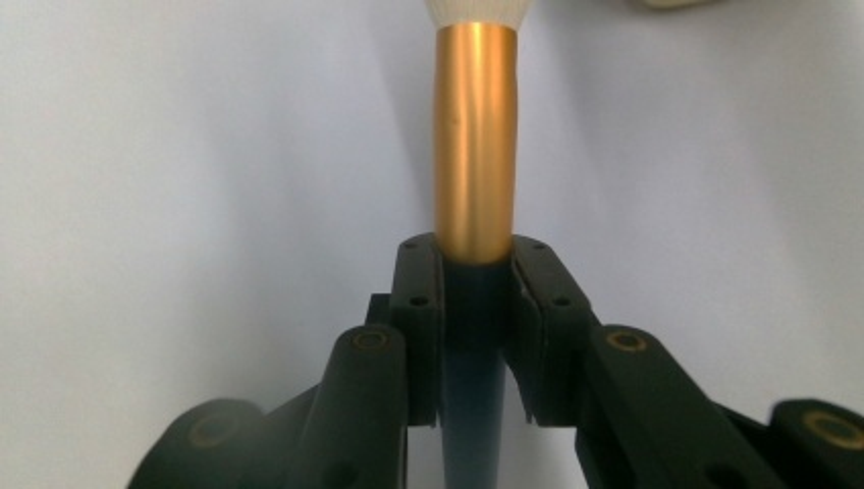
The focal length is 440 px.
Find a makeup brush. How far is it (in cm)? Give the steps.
Position in the image: (475, 23)
Endpoints: (435, 132), (516, 132)
Span in pixels = 516 − 435 = 81 px
True span ≈ 1.4 cm
Distance = focal length × true span ÷ span in pixels = 440 × 1.4 ÷ 81 = 7.6 cm
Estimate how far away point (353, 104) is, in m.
0.148
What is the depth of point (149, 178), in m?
0.151
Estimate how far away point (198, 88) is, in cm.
15.2
